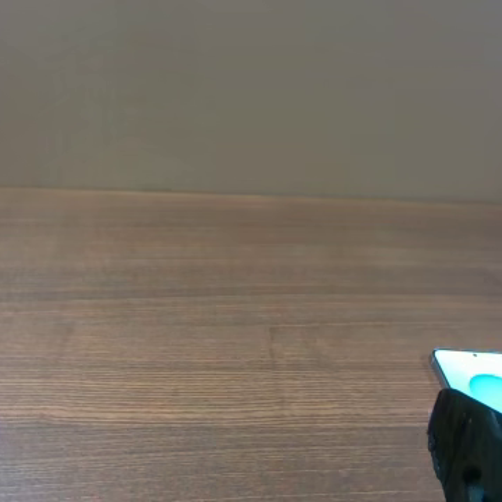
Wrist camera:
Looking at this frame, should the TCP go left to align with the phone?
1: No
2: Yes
1

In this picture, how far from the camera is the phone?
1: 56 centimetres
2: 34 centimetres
2

